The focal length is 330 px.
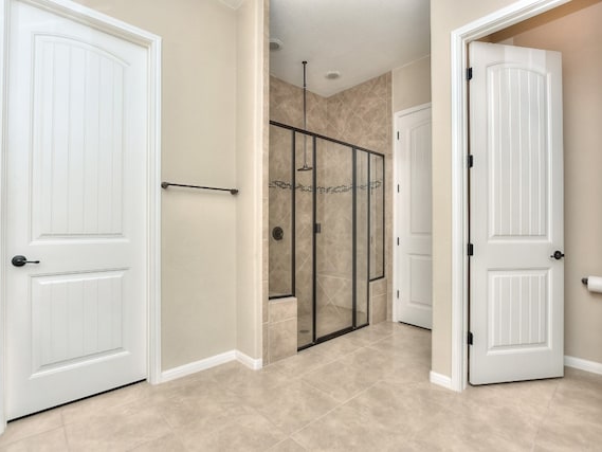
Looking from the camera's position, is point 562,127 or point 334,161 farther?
point 334,161

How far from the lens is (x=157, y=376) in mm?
2222

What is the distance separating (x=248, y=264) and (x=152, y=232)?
733mm

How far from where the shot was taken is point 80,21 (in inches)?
77.7

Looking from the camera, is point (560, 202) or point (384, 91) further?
point (384, 91)

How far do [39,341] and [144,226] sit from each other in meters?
0.88

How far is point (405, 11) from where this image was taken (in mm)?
2744

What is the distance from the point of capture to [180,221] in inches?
92.5

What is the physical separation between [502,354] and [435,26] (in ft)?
7.49

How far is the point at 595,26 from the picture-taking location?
8.05ft

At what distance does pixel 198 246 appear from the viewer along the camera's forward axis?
2.45 metres

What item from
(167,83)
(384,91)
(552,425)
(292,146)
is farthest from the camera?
(384,91)

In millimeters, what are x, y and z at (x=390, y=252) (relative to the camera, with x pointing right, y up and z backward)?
(1026, -304, -3807)

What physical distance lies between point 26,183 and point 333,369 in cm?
232

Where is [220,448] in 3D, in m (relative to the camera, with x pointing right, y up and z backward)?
(-0.40, -1.09, -1.60)

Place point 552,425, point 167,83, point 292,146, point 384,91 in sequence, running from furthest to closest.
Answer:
point 384,91, point 292,146, point 167,83, point 552,425

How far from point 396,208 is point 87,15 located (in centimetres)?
316

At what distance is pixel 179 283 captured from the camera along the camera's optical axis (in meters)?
2.34

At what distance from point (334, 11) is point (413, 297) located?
287 cm

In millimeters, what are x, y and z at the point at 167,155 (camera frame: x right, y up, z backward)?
(-935, 495, -2282)

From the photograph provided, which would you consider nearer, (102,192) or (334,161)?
(102,192)

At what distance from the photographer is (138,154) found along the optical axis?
223cm

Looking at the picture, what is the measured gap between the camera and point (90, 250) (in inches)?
80.1
